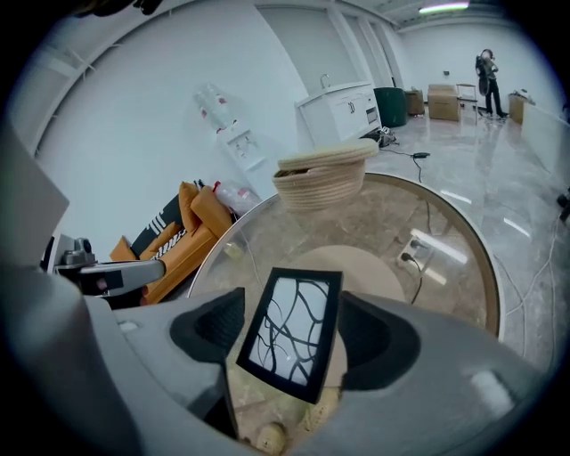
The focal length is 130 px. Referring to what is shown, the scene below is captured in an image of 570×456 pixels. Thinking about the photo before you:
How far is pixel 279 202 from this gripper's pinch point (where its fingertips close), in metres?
0.359

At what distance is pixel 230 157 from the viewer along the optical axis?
1315 millimetres

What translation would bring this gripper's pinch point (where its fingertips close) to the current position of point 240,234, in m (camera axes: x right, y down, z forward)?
(-0.152, -0.016, 0.331)

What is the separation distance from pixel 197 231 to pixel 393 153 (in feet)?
6.625

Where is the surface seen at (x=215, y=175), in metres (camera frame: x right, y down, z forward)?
(-0.795, -0.533, 1.331)

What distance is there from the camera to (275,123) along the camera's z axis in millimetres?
1362

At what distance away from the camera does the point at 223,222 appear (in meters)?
1.002

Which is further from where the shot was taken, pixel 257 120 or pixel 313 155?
pixel 257 120

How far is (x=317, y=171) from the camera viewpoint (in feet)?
0.725

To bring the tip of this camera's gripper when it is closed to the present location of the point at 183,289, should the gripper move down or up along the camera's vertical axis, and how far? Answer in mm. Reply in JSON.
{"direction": "down", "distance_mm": 565}

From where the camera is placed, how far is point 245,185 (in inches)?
54.39

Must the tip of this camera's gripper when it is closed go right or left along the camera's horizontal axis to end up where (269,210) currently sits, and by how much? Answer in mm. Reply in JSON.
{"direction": "left", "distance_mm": 57}

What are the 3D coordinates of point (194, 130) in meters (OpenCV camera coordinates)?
(-0.946, -0.940, 1.037)

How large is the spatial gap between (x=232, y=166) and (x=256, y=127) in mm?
517

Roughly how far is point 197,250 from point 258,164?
0.934 m

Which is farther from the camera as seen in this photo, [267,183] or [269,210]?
[267,183]

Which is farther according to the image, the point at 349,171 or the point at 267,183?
the point at 267,183

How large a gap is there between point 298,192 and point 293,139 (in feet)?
5.344

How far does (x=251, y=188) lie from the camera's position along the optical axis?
1.365 m

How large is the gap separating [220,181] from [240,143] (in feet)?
1.671

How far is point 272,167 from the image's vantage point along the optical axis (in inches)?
51.72

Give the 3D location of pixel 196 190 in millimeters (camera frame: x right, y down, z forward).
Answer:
(-716, -260, 916)

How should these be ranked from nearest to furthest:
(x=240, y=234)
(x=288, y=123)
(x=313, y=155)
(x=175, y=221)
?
(x=313, y=155) < (x=240, y=234) < (x=175, y=221) < (x=288, y=123)

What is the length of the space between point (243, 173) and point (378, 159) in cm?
138.2

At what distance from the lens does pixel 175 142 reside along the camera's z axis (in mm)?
998

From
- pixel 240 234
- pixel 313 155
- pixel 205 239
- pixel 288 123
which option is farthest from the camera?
pixel 288 123

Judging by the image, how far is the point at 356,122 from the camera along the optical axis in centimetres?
130.8
